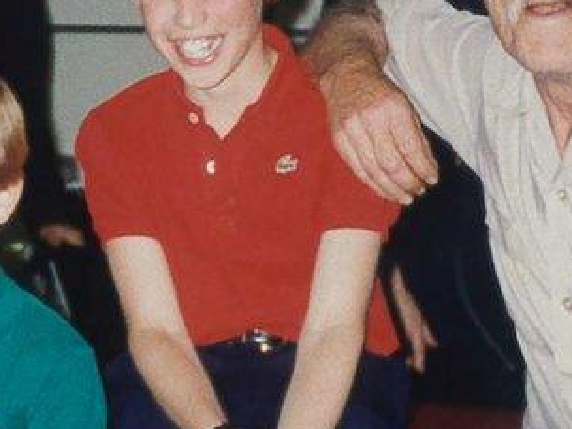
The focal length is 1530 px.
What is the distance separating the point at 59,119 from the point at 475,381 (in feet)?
8.26

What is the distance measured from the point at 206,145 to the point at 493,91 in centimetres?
39

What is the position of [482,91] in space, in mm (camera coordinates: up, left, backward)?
(166, -263, -2088)

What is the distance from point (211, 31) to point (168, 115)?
0.52 feet

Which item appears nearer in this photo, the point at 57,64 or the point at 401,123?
the point at 401,123

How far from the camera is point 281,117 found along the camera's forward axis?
2099mm

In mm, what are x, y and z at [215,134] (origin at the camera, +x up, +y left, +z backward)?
(110, 98, -2106)

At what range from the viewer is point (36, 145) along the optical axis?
4.26 metres

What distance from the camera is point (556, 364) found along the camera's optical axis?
194cm

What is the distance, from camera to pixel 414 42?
2.24 m

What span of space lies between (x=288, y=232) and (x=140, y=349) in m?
0.25

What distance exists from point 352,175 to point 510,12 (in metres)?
0.33

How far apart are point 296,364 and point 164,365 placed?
173 millimetres

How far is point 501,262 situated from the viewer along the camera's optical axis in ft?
6.67

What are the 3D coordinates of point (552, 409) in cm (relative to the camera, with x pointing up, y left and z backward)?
(-25, -34, -198)

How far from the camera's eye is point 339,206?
80.5 inches

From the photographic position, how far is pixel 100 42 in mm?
5273

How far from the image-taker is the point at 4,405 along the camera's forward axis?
1744 mm

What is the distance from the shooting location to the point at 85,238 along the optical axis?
4177mm

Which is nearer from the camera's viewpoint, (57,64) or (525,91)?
(525,91)
